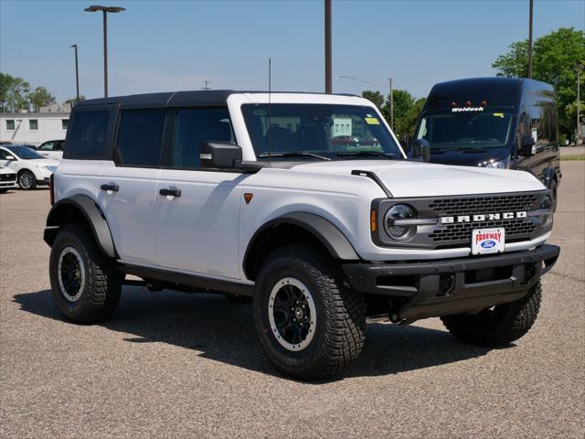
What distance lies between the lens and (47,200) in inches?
1028

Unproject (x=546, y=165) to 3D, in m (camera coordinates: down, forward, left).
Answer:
(-1.07, 18.56, -4.97)

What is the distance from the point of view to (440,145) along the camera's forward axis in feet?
55.5

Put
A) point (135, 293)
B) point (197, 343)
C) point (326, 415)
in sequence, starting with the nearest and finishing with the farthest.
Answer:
point (326, 415) < point (197, 343) < point (135, 293)

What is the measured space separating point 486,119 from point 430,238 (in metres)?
11.2

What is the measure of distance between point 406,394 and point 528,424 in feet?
2.86

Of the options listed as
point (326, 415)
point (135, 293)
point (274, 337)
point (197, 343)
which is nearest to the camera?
point (326, 415)

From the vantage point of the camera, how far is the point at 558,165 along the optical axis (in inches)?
810

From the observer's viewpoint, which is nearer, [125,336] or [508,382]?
[508,382]

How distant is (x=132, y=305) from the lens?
9.30 meters

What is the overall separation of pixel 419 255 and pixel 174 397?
1.71 meters

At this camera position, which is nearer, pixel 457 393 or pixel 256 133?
pixel 457 393

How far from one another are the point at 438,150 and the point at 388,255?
36.8ft

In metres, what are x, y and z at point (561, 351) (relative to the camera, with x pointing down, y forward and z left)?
(0.96, 6.90, -1.96)

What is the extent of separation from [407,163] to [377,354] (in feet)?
4.68

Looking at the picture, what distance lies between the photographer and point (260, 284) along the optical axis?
6.32m

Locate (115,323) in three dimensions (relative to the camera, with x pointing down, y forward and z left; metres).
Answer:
(0.91, 8.31, 1.55)

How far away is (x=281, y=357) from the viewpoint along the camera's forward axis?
20.2 ft

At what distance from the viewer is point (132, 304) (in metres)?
9.35

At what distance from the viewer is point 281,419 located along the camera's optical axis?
522 centimetres

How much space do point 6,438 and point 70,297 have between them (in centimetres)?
333

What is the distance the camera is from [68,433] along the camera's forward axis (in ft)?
16.4

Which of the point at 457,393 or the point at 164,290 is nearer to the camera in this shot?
the point at 457,393
